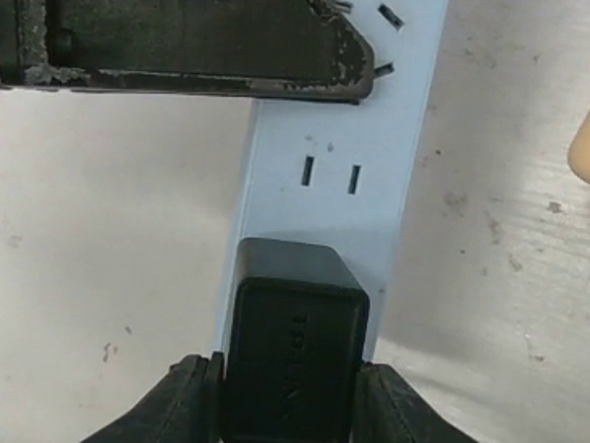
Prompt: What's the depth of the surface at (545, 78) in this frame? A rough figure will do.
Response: roughly 0.24 meters

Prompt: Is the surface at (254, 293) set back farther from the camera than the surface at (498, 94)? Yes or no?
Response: no

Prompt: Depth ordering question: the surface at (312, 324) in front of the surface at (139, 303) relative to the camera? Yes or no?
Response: yes

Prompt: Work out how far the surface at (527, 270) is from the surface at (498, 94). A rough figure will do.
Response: roughly 0.06 meters

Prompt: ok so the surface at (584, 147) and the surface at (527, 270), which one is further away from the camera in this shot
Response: the surface at (527, 270)

